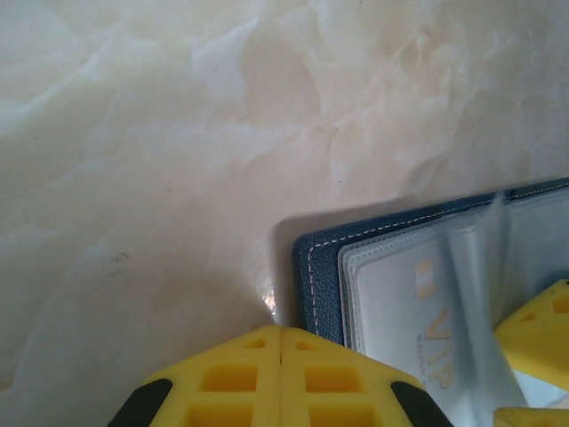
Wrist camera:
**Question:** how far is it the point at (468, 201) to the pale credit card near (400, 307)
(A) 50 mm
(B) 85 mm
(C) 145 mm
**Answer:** (A)

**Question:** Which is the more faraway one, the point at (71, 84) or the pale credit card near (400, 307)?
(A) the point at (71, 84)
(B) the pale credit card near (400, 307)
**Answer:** (B)

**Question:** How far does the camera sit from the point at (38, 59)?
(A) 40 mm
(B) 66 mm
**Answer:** (B)

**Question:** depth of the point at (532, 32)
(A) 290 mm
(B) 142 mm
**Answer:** (B)

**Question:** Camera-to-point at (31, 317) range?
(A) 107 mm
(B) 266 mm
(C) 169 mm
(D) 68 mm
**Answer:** (D)

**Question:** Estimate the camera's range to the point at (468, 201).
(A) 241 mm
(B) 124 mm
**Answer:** (B)

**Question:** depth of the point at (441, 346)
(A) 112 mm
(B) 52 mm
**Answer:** (A)

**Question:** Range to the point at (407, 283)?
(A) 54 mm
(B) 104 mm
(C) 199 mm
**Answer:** (B)

